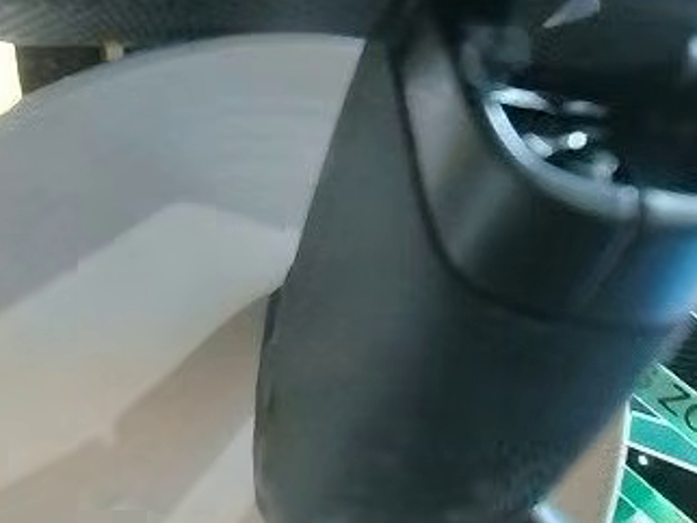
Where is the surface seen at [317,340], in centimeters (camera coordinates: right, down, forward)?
(-0.4, 1.0, 8.4)

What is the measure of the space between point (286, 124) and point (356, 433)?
43mm

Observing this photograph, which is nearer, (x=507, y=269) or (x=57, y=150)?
(x=507, y=269)

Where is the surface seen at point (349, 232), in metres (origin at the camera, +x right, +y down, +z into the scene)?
(0.000, -0.003, 0.068)

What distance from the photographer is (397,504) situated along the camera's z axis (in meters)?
0.084

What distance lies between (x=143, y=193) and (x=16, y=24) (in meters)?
0.031

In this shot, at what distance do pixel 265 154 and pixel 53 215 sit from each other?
0.106 feet

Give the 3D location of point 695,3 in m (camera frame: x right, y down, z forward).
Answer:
(0.030, -0.023, 0.063)

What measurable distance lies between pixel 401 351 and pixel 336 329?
0.52 inches

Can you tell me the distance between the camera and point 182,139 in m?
0.090

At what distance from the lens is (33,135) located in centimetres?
7.6

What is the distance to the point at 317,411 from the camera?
8.8cm

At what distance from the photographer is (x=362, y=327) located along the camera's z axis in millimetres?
70

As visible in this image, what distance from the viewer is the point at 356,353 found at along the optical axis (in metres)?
0.073

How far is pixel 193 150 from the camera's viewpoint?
0.092 metres

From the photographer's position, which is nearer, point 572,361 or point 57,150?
point 572,361

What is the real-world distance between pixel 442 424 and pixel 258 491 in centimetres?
5.9

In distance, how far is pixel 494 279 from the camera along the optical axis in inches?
2.07

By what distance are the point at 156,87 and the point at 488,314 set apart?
0.050m

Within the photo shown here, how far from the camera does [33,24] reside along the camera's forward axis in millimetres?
70

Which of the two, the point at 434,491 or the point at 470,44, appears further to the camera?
the point at 434,491
